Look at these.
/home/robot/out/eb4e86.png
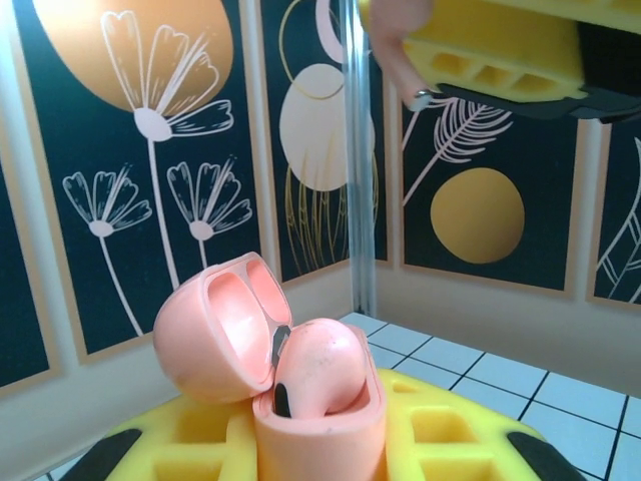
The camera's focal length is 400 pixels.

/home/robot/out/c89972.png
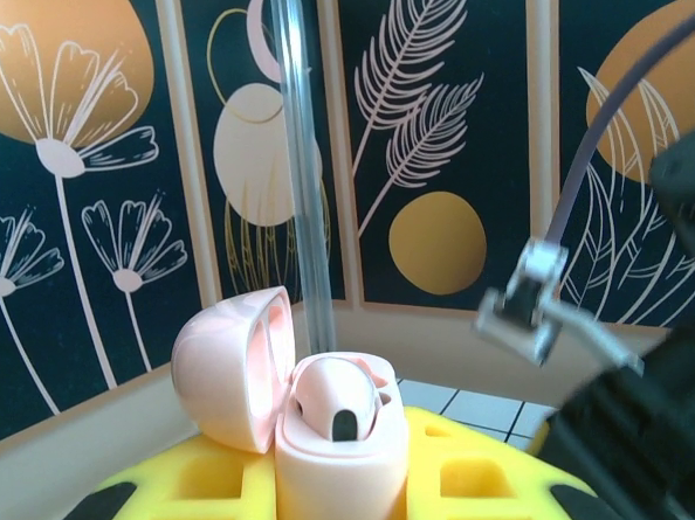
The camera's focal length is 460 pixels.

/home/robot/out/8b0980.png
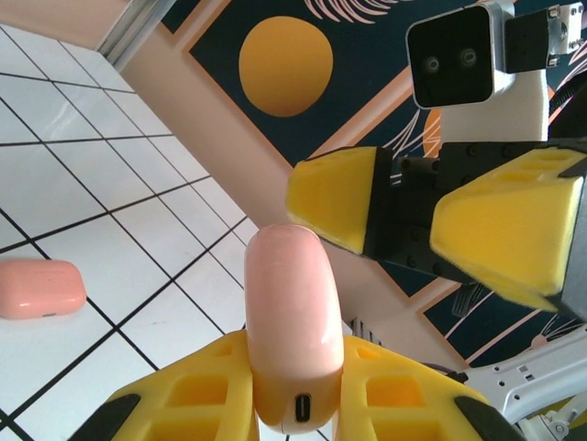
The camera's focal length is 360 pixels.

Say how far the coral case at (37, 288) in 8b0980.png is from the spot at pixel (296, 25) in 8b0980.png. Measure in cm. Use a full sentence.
The direct distance between the coral case at (37, 288) in 8b0980.png and the spot at pixel (296, 25) in 8b0980.png works out to 60.0cm.
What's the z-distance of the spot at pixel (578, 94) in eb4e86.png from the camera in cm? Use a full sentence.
The estimated depth of the spot at pixel (578, 94) in eb4e86.png from the camera is 10.5cm.
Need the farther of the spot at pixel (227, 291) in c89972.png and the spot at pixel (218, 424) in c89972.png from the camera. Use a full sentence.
Measured from the camera, the farther of the spot at pixel (227, 291) in c89972.png and the spot at pixel (218, 424) in c89972.png is the spot at pixel (227, 291) in c89972.png.
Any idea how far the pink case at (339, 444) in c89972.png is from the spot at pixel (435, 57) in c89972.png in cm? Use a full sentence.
The 3D distance between the pink case at (339, 444) in c89972.png and the spot at pixel (435, 57) in c89972.png comes to 76.9cm.
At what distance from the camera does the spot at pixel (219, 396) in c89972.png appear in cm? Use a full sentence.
In camera coordinates, the spot at pixel (219, 396) in c89972.png has a depth of 6.9cm.
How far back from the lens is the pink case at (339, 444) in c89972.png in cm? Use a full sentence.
The pink case at (339, 444) in c89972.png lies at roughly 6.4cm from the camera.
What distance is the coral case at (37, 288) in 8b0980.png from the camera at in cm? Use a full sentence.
Relative to the camera, the coral case at (37, 288) in 8b0980.png sits at a depth of 25.1cm.
